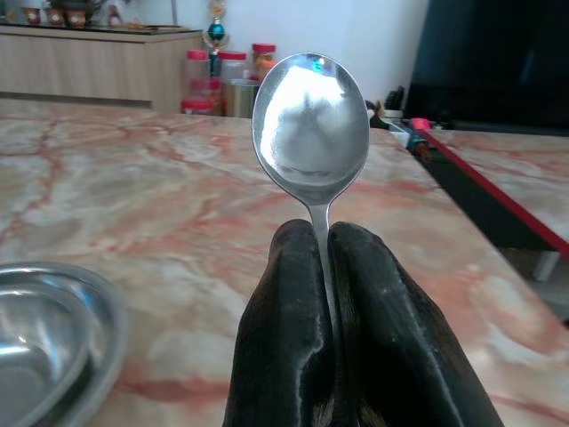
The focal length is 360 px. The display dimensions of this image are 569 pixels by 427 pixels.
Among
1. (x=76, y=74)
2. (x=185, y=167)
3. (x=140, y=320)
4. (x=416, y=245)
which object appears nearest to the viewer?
(x=140, y=320)

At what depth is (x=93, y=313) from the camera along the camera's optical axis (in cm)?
23.0

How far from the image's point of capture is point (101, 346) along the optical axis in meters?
0.21

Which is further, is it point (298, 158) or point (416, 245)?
point (416, 245)

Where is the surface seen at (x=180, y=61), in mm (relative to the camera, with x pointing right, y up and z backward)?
(-337, 479, -1160)

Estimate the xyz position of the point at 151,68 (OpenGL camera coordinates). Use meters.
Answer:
(-0.360, 0.379, -0.964)

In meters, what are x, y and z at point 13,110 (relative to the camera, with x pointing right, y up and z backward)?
(-0.600, 0.218, -0.789)

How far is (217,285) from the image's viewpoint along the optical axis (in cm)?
32.7

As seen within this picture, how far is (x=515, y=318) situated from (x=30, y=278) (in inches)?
15.38

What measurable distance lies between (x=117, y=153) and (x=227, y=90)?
712 mm

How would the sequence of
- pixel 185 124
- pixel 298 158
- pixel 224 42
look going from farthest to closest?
pixel 224 42
pixel 185 124
pixel 298 158

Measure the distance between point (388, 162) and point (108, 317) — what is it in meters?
0.56

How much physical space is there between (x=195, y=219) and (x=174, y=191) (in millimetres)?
84

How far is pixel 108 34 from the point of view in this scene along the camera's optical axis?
0.91 metres

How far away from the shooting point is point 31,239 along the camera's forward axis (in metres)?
0.37

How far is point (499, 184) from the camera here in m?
0.62

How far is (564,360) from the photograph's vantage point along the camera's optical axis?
277 mm

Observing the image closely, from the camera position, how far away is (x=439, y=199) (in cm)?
53.4

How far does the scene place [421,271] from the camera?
0.37 meters

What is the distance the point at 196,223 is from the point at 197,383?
0.21 meters

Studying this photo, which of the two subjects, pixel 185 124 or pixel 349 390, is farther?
pixel 185 124

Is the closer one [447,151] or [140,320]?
[140,320]

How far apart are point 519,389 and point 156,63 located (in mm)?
1043
